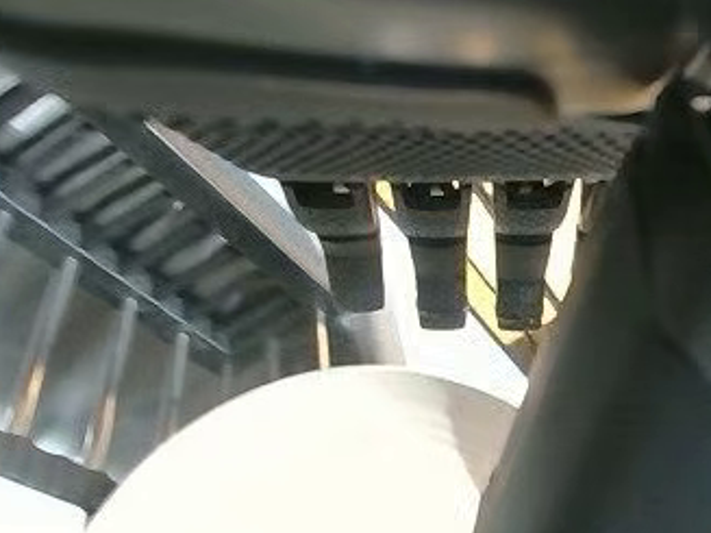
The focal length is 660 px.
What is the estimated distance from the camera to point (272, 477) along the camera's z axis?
0.275 meters

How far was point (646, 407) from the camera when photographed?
0.048m

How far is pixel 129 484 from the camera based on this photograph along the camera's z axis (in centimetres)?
26.3

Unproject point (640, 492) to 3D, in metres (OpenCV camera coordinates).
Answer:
(0.023, 0.018, 0.049)

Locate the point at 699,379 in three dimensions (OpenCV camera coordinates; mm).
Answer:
(25, 8, 45)

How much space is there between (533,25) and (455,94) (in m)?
0.012

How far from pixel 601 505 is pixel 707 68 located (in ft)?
0.121

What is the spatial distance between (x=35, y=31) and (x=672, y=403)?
55mm

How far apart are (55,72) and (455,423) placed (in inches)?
9.66

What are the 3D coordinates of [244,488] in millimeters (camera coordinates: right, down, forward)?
(-44, 89, 272)

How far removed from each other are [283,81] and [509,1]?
2.1 cm

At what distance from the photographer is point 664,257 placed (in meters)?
0.048

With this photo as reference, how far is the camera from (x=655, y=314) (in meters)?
0.048

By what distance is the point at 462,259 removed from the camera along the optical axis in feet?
0.506

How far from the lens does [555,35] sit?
0.167 ft

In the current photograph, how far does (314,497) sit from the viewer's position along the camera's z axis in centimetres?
27.5

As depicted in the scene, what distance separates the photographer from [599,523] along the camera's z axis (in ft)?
0.168
